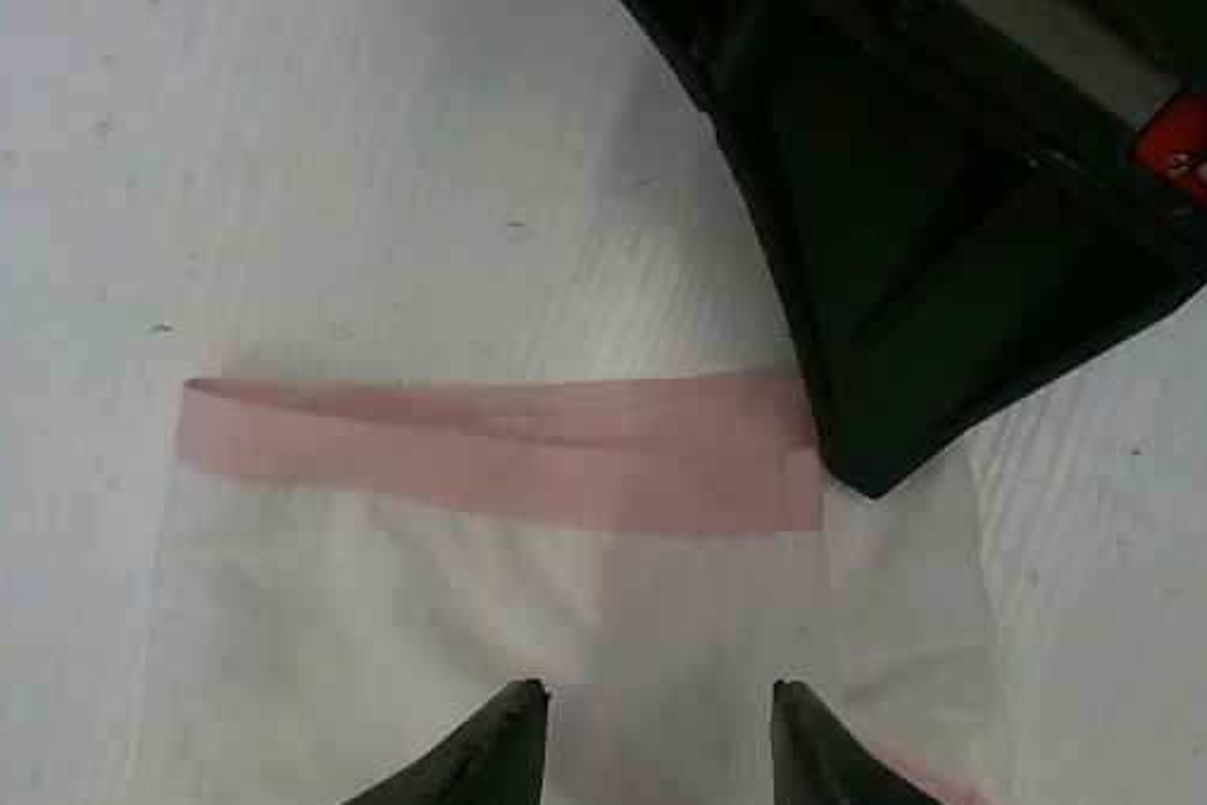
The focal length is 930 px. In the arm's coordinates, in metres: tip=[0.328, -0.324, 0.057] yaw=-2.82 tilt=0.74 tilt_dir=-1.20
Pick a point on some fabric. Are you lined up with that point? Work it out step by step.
Fabric: at (636, 544)
Where the gripper would land, going straight down: (680, 637)
Error right in the image: about -0.009 m
Error up in the image: about 0.019 m
Image right, in the arm's axes = (cos(yaw), sin(yaw)) = (cos(-2.82), sin(-2.82)) = (-0.949, -0.316)
Image up, in the arm's axes = (-sin(yaw), cos(yaw)) = (0.316, -0.949)
Move = error right * image right + error up * image up = -0.009 * (-0.949, -0.316) + 0.019 * (0.316, -0.949) = (0.015, -0.015) m
Goal = tip + move = (0.328, -0.324) + (0.015, -0.015) = (0.343, -0.339) m
Distance to move = sqrt(0.015^2 + (-0.015)^2) = 0.021 m
Lined up (within 0.02 m)? 0.021 >= 0.02, so no
